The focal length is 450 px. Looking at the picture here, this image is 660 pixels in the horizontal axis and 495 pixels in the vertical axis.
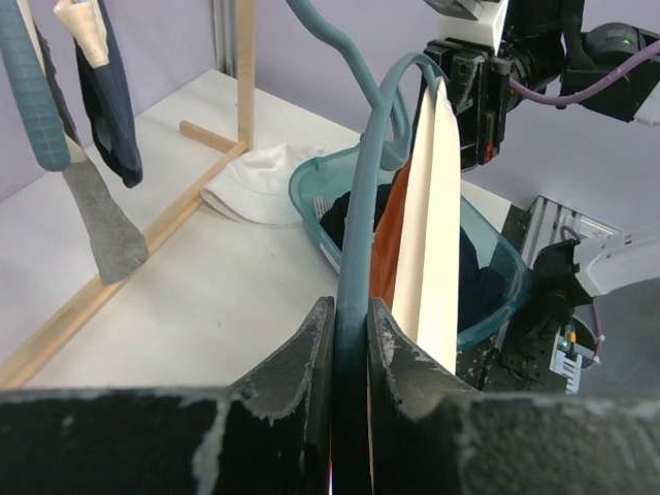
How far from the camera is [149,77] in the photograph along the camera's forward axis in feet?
2.781

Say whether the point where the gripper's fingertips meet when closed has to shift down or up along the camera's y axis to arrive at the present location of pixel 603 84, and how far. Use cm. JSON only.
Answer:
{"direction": "up", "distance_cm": 15.6}

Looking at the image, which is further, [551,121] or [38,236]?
[551,121]

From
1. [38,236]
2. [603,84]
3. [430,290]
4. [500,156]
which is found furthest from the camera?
[500,156]

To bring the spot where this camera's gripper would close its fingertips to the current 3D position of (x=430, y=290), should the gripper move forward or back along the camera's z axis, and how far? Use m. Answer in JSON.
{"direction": "forward", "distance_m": 0.057}

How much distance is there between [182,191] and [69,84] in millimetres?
226

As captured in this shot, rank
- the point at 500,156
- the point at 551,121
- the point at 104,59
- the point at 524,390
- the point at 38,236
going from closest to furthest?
the point at 104,59, the point at 524,390, the point at 38,236, the point at 551,121, the point at 500,156

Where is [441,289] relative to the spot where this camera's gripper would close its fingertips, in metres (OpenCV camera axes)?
(0.047, 0.001, 0.062)

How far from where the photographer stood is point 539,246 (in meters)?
0.780

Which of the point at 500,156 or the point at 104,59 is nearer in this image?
the point at 104,59

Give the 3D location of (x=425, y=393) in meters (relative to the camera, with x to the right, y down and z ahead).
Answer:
(0.016, 0.024, 0.072)

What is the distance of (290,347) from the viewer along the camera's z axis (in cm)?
9.9

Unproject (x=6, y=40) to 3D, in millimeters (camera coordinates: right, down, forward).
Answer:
(-147, -94, 211)

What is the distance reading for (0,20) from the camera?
0.209 m

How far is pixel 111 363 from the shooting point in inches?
21.99

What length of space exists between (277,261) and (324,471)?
1.965 feet

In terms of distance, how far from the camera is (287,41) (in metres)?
0.913

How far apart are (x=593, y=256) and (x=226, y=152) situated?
618mm

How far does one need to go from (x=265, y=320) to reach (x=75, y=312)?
0.234 m

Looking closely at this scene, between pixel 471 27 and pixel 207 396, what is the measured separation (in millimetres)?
374

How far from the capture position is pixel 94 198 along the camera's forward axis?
0.331m

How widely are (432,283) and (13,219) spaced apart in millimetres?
693

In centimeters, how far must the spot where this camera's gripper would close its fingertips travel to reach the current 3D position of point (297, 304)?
49.8

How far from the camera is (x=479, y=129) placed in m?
0.373

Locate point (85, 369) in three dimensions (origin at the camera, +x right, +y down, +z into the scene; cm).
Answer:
(-29.4, 14.7, 55.0)

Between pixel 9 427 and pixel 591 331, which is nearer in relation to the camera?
pixel 9 427

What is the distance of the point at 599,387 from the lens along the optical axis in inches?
24.31
